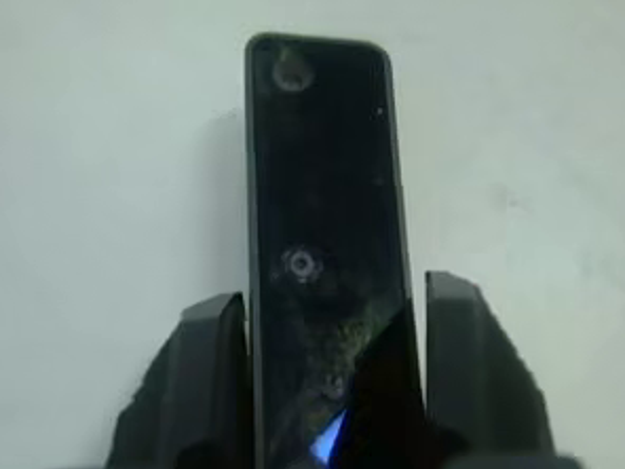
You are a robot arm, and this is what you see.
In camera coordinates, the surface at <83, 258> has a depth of 12.4 cm.
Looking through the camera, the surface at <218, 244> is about 12.9 cm away.
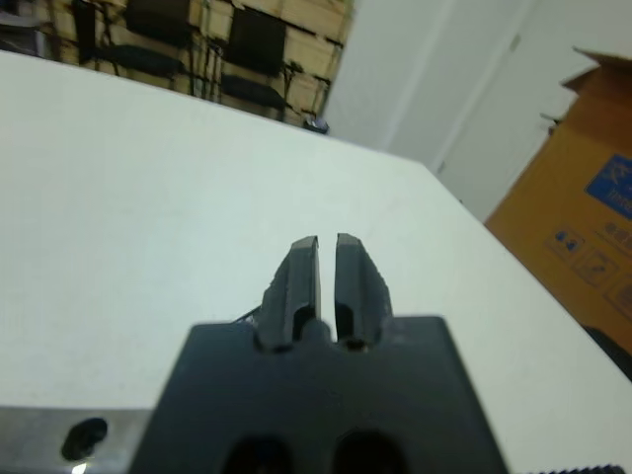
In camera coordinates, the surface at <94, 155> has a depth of 31.0 cm.
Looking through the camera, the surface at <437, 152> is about 270.3 cm away.
